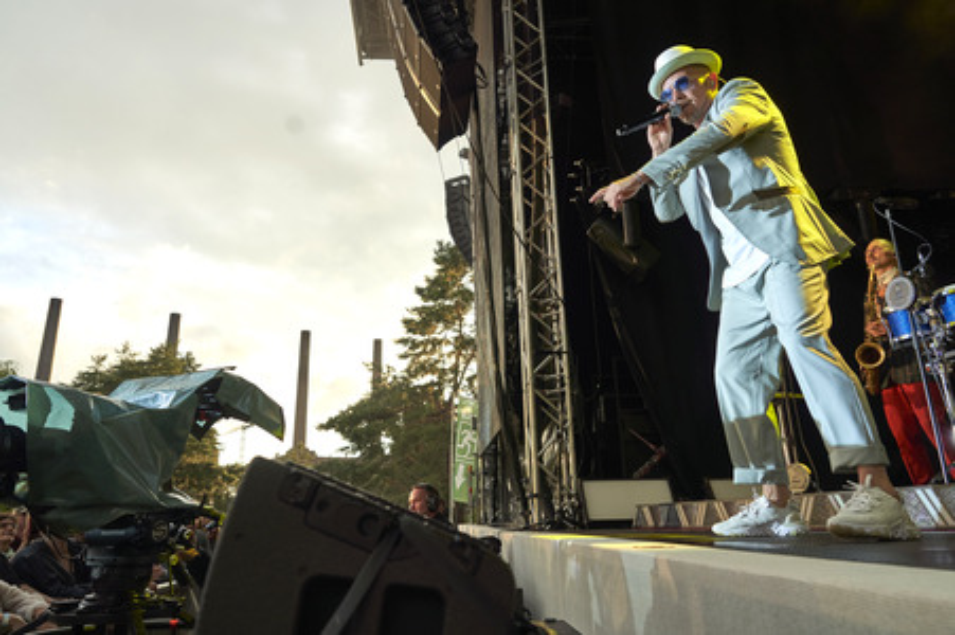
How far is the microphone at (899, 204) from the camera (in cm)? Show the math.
Edges: (873, 203), (919, 203)
Physical size parallel to the image plane ≈ 27.5 cm
Size in pixels = 919 - 873 = 46 px
Focal length ≈ 640 px
Depth = focal length × physical size / size in pixels = 640 × 27.5 / 46 = 382.6 cm
